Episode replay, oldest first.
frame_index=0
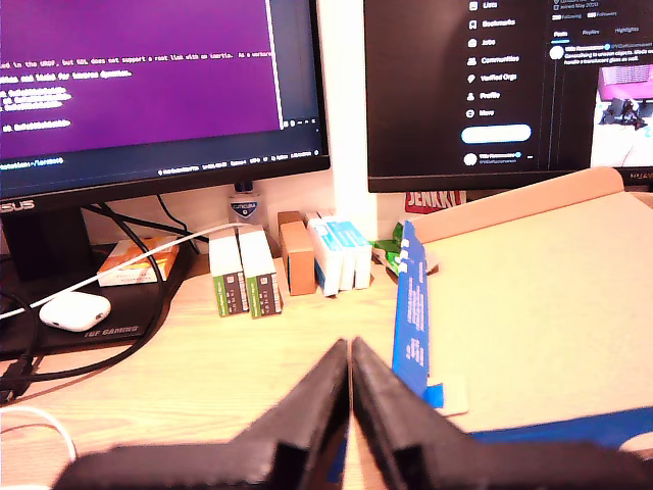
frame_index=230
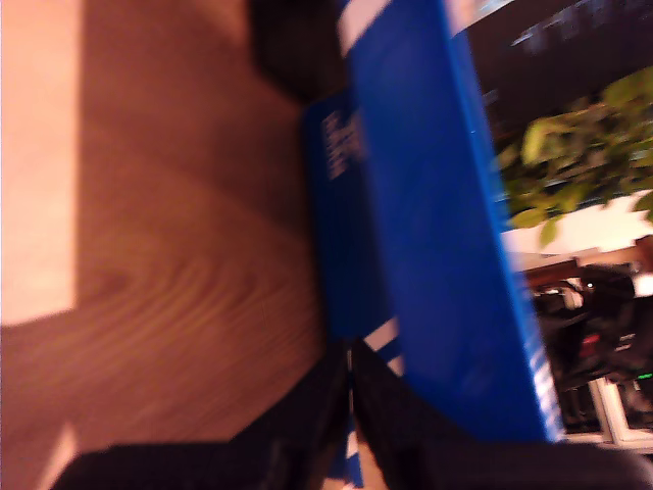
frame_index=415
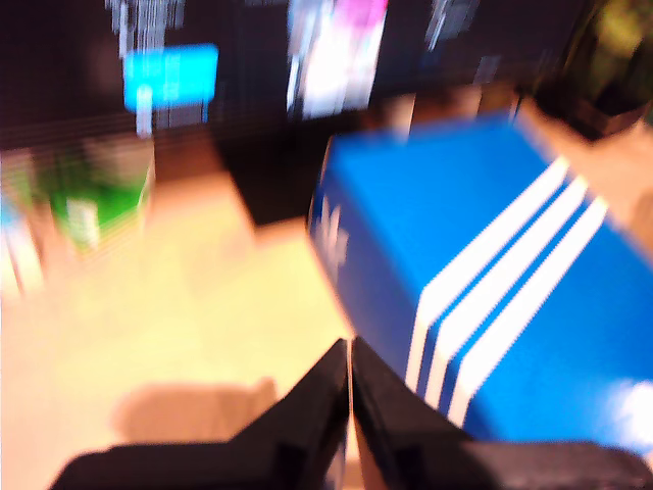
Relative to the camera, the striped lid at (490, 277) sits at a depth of 306 mm.
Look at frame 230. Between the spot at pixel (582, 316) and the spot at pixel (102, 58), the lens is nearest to the spot at pixel (102, 58).
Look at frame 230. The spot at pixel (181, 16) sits 288 mm from the camera.
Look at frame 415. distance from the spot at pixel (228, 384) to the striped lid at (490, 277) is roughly 208 mm
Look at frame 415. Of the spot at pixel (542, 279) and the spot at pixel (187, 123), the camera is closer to the spot at pixel (542, 279).
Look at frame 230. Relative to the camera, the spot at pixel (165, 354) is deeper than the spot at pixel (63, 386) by 43 mm.
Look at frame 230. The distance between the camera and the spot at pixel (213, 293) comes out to 252 mm.
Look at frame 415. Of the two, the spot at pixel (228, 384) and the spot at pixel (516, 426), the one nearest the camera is the spot at pixel (516, 426).
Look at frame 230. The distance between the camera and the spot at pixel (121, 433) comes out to 188 mm.
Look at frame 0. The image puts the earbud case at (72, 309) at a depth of 451 mm.
